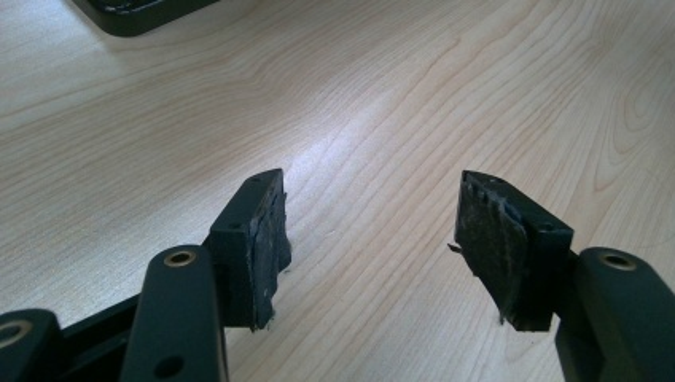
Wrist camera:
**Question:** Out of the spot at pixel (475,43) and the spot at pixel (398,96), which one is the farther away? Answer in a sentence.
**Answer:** The spot at pixel (475,43) is further away.

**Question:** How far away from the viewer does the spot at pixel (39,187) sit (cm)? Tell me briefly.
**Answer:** Around 12.7 cm.

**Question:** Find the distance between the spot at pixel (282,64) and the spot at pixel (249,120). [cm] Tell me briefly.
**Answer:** Roughly 4.0 cm in a straight line.

